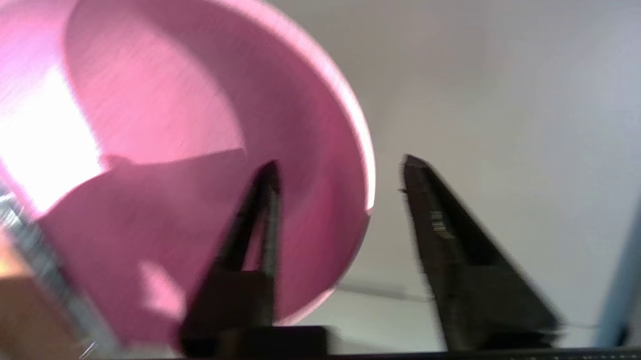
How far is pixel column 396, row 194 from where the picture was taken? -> About 211 mm.
